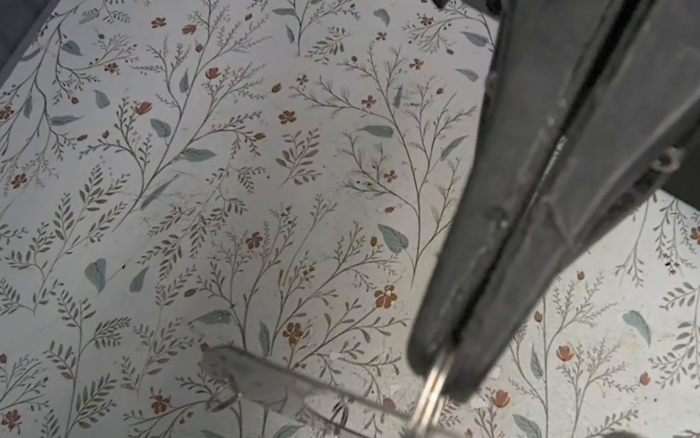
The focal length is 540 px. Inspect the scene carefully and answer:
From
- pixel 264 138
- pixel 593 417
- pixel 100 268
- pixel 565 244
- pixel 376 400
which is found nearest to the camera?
pixel 565 244

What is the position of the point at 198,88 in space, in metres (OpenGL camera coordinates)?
(-0.145, 0.120, -0.588)

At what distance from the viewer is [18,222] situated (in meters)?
0.543

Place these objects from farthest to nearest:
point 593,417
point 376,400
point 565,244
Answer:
point 376,400 > point 593,417 > point 565,244

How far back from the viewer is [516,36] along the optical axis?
0.252ft

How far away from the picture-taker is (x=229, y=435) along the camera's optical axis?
396mm

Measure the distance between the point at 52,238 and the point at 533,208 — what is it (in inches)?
20.94

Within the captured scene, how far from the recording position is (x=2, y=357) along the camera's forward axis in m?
0.471

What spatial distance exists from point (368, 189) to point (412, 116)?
0.084m

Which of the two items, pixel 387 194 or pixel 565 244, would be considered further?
pixel 387 194

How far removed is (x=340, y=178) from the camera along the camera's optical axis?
49.3 cm

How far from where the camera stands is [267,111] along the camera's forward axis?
552 mm

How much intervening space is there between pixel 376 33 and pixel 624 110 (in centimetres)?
53.4

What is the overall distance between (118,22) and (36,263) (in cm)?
28.4

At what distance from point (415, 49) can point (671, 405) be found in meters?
0.388

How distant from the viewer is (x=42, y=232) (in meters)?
0.530

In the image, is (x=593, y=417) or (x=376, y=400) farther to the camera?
(x=376, y=400)

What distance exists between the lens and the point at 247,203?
50.0 centimetres

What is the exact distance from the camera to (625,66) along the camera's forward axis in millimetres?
71

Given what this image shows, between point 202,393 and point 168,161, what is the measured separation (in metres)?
0.220

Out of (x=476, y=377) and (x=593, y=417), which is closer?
(x=476, y=377)

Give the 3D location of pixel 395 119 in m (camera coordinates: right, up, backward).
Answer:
(0.047, 0.085, -0.514)

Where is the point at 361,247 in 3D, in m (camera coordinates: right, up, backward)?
(0.013, -0.023, -0.452)
